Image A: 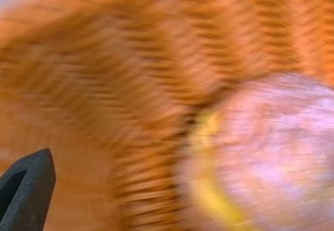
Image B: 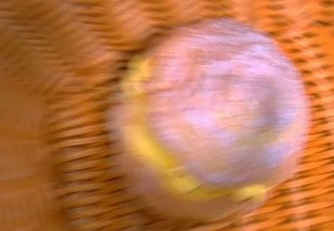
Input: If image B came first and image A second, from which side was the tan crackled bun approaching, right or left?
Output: left
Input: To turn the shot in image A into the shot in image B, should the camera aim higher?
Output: no
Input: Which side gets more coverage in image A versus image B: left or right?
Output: left
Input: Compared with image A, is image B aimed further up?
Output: no
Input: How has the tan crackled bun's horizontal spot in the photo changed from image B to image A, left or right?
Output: right
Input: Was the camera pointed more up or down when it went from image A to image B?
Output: down
